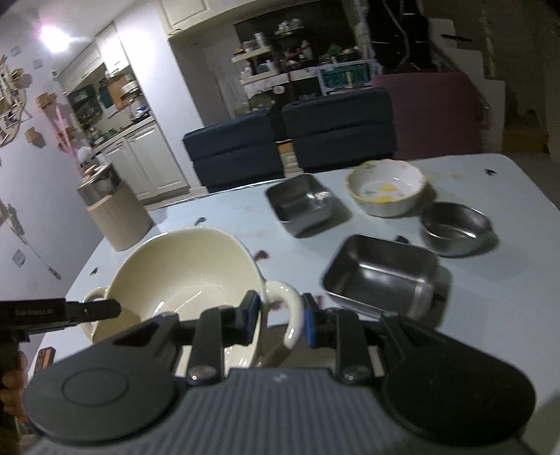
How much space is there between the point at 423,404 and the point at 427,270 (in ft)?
0.999

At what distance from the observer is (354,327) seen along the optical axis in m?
0.083

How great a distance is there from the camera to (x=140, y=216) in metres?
0.635

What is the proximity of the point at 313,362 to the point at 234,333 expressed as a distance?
0.224 meters

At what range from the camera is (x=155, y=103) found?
1.921 meters

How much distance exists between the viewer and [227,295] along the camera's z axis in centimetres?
19.2

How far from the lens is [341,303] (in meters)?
0.312

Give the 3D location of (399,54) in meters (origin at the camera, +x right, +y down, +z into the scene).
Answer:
(0.824, -1.279, 1.346)

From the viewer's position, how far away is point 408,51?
4.293 feet

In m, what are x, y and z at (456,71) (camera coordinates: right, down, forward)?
(1.325, -1.256, 1.321)

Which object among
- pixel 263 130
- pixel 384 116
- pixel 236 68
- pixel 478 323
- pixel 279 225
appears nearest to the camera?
pixel 478 323

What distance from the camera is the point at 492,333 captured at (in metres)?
0.223

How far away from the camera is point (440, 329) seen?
25.9 cm

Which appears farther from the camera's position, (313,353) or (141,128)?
(141,128)

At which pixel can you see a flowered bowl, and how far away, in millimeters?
(387, 187), 475 millimeters

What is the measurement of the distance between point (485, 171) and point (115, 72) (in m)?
2.764

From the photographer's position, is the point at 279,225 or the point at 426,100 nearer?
the point at 279,225

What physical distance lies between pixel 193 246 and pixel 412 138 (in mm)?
1859

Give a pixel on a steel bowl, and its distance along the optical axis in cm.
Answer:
(455, 227), 34.3 cm
